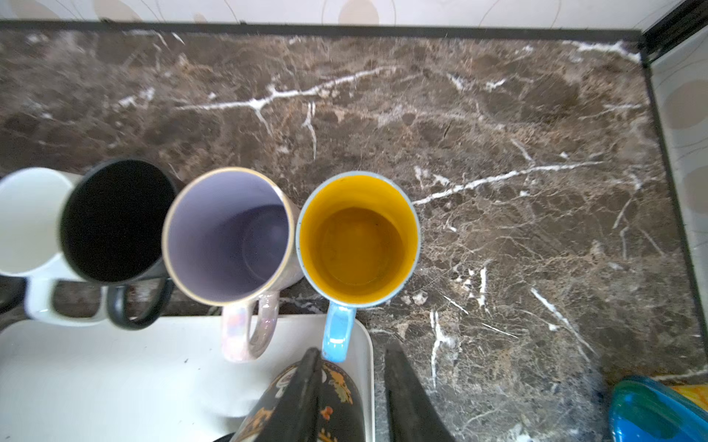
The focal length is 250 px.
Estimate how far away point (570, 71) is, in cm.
32.1
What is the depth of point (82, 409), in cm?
24.6
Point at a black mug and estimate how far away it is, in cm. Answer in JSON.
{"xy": [119, 201], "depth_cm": 20.8}
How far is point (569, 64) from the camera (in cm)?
32.3
